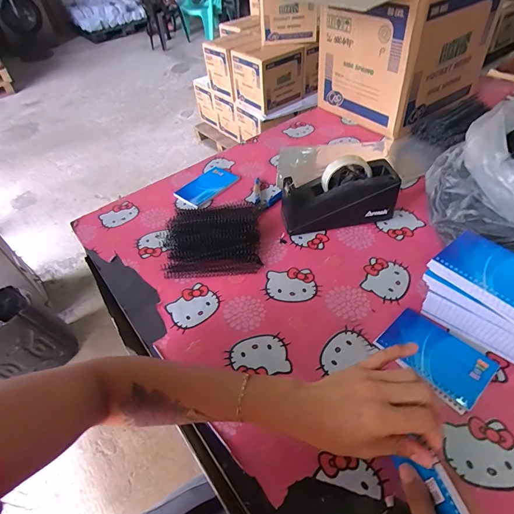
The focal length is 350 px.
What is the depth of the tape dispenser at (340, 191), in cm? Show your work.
Opposite edges: (281, 203), (401, 182)
Actual span ≈ 22.0 cm
Span in pixels = √((401 - 281)² + (203 - 182)²) = 122 px
Distance from the camera = focal length · actual span / span in pixels = 350 · 22.0 / 122 = 63.1 cm
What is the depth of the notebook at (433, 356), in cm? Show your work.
Opposite edges: (392, 323), (483, 392)
Actual span ≈ 15.1 cm
Span in pixels = √((483 - 392)² + (392 - 323)²) = 114 px
Distance from the camera = focal length · actual span / span in pixels = 350 · 15.1 / 114 = 46.4 cm
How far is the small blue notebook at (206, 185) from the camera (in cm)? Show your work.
Opposite edges: (183, 202), (230, 172)
Actual span ≈ 12.4 cm
Span in pixels = √((230 - 183)² + (202 - 172)²) = 56 px
Distance from the camera = focal length · actual span / span in pixels = 350 · 12.4 / 56 = 77.5 cm
